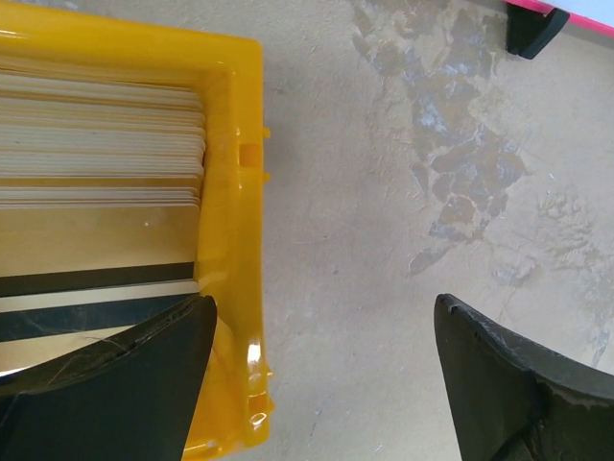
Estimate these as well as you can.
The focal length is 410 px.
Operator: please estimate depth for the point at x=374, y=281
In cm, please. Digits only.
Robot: 25.2
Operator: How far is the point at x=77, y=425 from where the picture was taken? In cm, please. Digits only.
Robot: 7.4
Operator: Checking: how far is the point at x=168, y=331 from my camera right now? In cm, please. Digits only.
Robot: 11.0
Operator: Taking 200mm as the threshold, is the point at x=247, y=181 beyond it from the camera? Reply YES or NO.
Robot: NO
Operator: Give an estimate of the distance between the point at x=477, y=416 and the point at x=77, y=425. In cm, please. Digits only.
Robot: 8.6
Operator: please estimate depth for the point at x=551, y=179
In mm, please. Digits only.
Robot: 293
